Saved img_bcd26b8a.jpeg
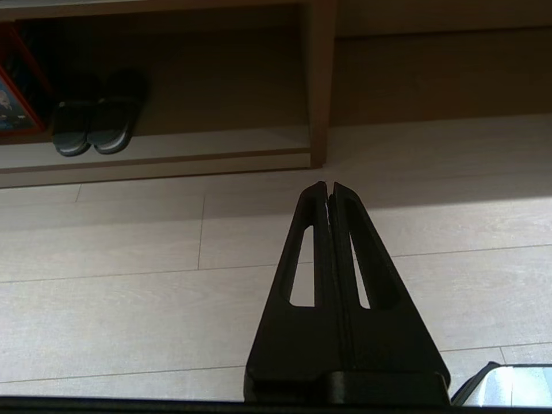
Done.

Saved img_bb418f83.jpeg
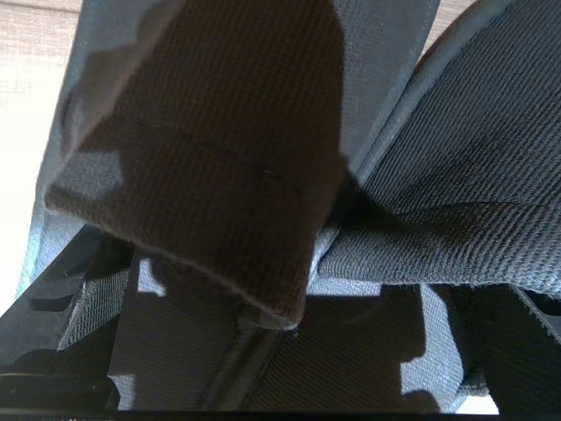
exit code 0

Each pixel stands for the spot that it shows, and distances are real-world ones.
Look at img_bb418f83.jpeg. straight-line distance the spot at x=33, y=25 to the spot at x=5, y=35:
0.009 m
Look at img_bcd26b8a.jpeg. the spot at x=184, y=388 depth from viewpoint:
0.664 m
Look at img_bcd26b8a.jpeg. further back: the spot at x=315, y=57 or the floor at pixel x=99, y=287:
the floor at pixel x=99, y=287
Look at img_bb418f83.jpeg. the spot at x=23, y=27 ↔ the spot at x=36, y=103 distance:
0.023 m
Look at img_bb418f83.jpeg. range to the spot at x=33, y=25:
0.111 m
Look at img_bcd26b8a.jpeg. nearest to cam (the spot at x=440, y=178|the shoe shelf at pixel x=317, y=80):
the shoe shelf at pixel x=317, y=80
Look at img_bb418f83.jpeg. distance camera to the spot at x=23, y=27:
0.110 m
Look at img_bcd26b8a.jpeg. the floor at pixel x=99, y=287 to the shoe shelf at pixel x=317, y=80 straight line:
0.607 m
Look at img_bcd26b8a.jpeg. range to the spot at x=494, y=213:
0.812 m
